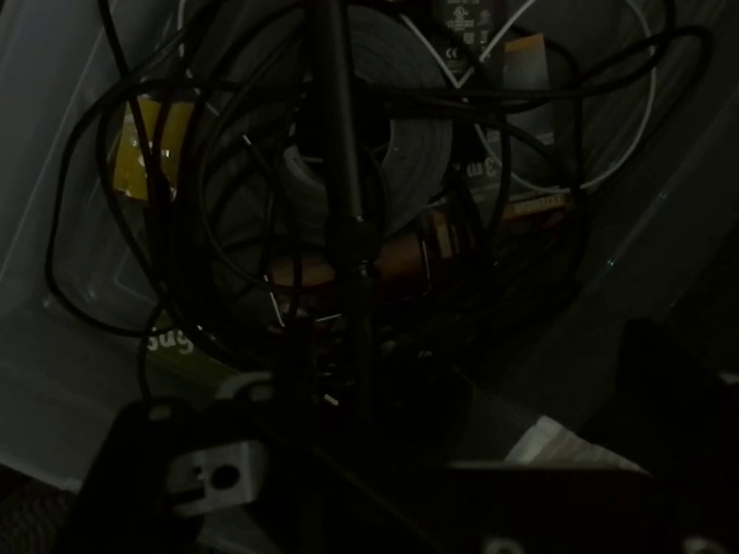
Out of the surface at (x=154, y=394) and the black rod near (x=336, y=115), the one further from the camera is the surface at (x=154, y=394).
